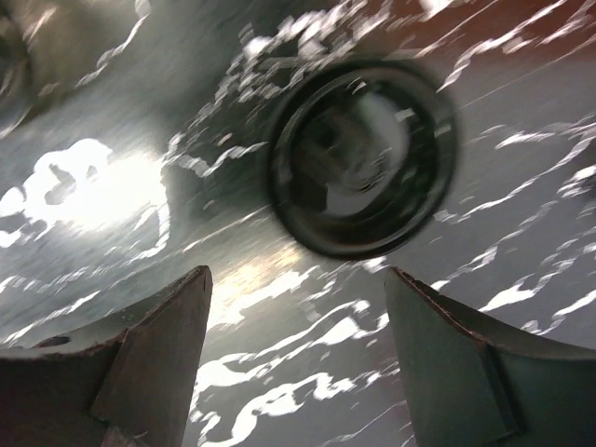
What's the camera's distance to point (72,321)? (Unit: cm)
Depth: 18.0 cm.

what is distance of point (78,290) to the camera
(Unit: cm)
It's 17.5 cm away.

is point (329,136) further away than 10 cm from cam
yes

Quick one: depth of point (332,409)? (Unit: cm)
Roughly 23.6 cm from the viewpoint.

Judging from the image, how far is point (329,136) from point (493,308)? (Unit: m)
Roughly 0.156 m in a straight line.

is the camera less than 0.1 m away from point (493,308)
no

